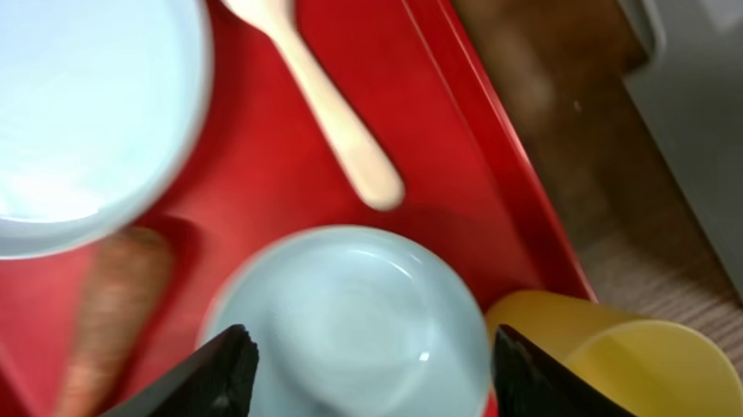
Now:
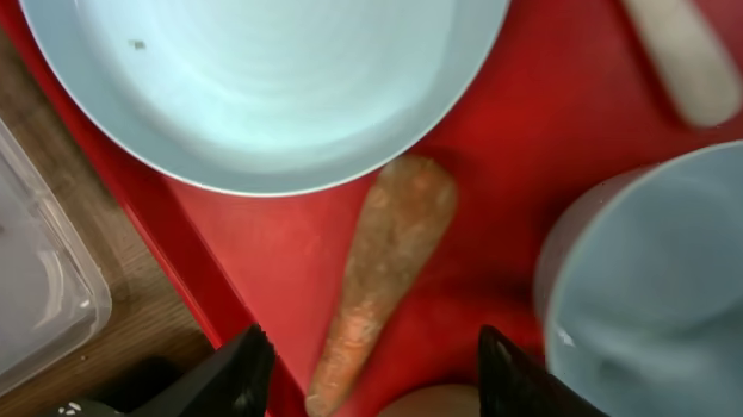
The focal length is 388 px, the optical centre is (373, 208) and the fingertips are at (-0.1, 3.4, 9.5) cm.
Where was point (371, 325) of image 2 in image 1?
[95, 373]
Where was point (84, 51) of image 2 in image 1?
out of view
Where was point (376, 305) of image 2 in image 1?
[92, 356]
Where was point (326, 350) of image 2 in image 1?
[55, 403]
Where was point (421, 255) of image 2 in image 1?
[132, 310]
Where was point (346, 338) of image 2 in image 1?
[71, 389]
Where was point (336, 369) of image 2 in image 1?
out of view
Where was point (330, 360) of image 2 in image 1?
[58, 409]
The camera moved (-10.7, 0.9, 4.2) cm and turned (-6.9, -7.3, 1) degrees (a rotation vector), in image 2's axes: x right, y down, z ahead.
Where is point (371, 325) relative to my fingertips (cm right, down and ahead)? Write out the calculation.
In image 1: (95, 373)
Lens distortion: small
Without the rotation = (95, 373) rotated by (6.9, 7.3, -1) degrees = (175, 314)
Parallax in x = 175 - 371 = -196 px
Pixels from centre = 175 - 373 = -198 px
Depth = (focal length * move right - pixels from centre * move ahead) / parallax = (388 * (-10.7) - (-198) * 4.2) / (-196) = (-4151.6 - (-831.6)) / (-196) = -3320 / (-196) = 16.9 cm
Right of the camera = (x - centre x) * depth / focal length = (371 - 373) * 16.9 / 388 = -0.1 cm
Down from the camera = (y - centre y) * depth / focal length = (325 - 208) * 16.9 / 388 = 5.1 cm
Offset = (right, down, depth) - fingertips = (-0.1, 5.1, 16.9) - (-0.1, 3.4, 9.5) = (0.0, 1.7, 7.4) cm
Would closing now pinch that exact spot? no
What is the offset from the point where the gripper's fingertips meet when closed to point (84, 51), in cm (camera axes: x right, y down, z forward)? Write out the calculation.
In image 1: out of view, so can't triangulate
Depth ≈ 15.7 cm
Right of the camera ≈ -11.9 cm
Down from the camera ≈ -6.5 cm
Offset = (right, down, depth) - fingertips = (-11.9, -6.5, 15.7) - (-0.1, 3.4, 9.5) = (-11.8, -9.9, 6.2) cm
Would closing now pinch that exact spot? no
